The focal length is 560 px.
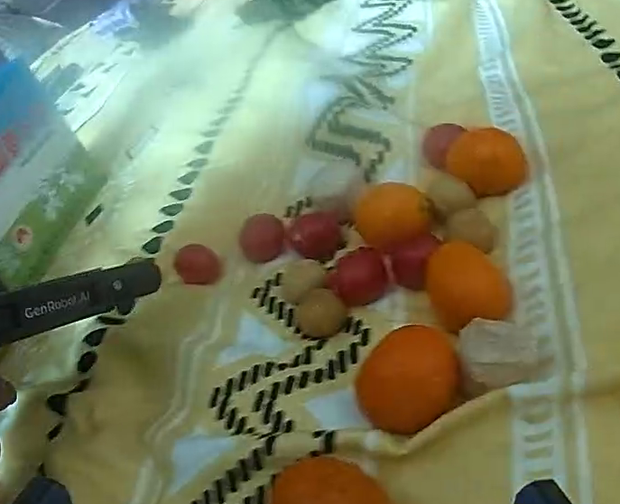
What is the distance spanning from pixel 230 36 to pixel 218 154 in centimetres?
30.2

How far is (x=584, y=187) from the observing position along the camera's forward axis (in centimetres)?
23.8

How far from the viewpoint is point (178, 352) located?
0.887 feet

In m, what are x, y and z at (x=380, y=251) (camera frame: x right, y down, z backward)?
(0.034, -0.001, -0.268)

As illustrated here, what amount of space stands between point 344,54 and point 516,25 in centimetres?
16.1

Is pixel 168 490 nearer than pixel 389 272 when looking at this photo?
Yes

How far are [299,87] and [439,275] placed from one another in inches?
10.04

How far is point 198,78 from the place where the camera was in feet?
1.825

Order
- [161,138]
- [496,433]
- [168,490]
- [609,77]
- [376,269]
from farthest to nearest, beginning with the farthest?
[161,138], [609,77], [376,269], [168,490], [496,433]

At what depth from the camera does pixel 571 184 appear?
244 millimetres

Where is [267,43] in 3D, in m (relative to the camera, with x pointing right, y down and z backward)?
(-0.042, -0.223, -0.561)

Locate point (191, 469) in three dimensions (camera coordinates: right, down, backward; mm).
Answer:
(-49, 88, -211)

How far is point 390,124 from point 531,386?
206 millimetres

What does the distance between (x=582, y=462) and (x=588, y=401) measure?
0.076 feet

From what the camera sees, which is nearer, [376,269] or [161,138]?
[376,269]

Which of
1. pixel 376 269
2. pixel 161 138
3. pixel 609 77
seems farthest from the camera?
pixel 161 138

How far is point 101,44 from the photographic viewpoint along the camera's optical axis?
99.6 centimetres

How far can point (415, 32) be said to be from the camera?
47.1 centimetres

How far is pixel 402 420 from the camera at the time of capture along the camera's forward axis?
0.187 metres

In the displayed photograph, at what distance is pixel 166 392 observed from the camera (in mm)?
253

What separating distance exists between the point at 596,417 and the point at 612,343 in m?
0.030

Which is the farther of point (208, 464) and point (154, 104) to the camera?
point (154, 104)

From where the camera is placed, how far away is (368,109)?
36.3 centimetres
